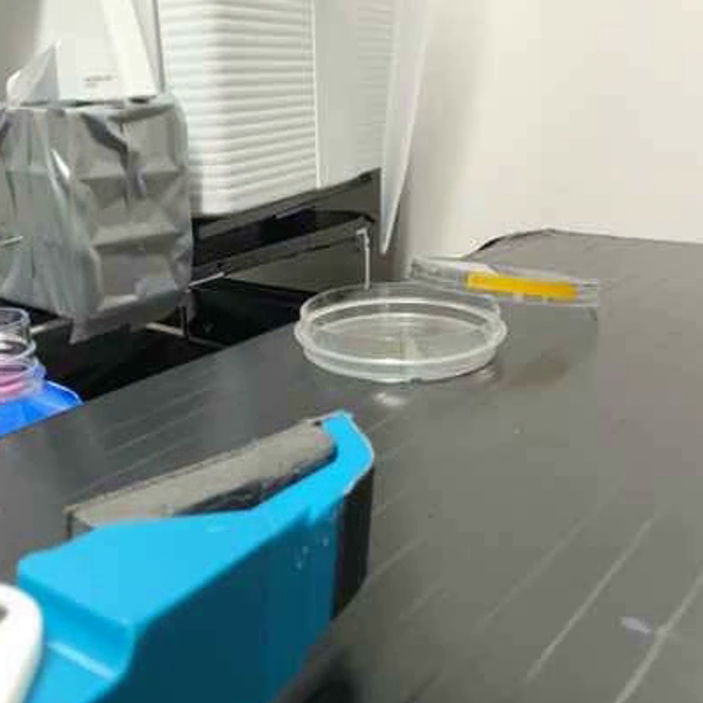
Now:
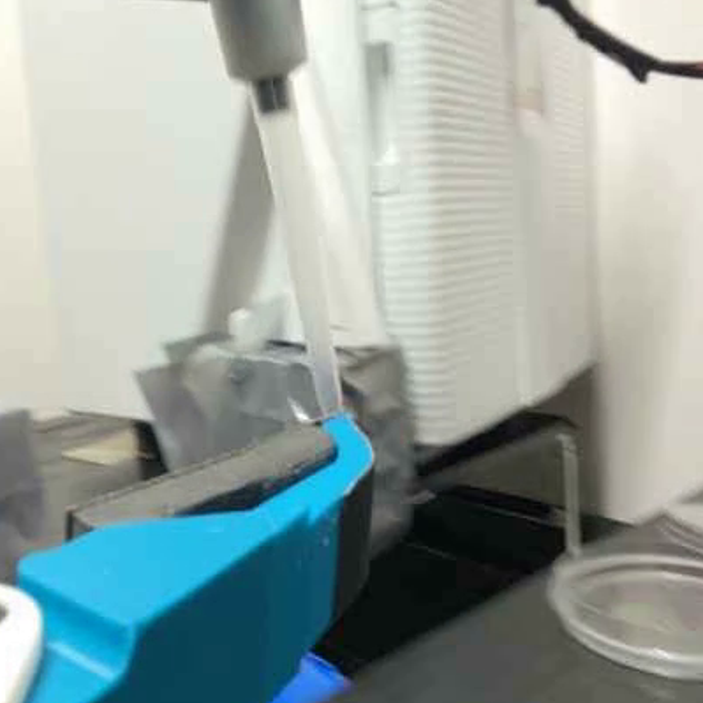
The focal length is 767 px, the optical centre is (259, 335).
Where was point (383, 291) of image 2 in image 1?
[163, 46]
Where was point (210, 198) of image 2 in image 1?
out of view
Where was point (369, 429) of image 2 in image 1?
[142, 189]
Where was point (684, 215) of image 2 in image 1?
[487, 1]
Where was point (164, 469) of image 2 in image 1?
out of view
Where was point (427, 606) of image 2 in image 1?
hidden
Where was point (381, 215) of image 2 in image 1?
out of view
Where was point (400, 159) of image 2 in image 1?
out of view
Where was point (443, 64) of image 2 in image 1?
out of view
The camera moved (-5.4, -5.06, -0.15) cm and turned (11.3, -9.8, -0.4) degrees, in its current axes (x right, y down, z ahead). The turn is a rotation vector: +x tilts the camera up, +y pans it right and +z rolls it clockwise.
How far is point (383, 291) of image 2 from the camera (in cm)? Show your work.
In image 1: (163, 46)
Lens distortion: small
Without the rotation = (163, 46) rotated by (-11.3, 9.8, 0.4) degrees = (298, 210)
Disparity in x = 298 - 383 = -85 px
Pixels from centre = 298 - 259 = 39 px
Depth = (focal length * move right - pixels from centre * move ahead) / disparity = (767 * (-5.4) - 39 * (-0.15)) / (-85) = (-4141.8 - (-5.85)) / (-85) = -4135.95 / (-85) = 48.7 cm
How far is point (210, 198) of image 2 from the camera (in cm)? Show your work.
In image 1: out of view, so can't triangulate
Depth ≈ 56.5 cm
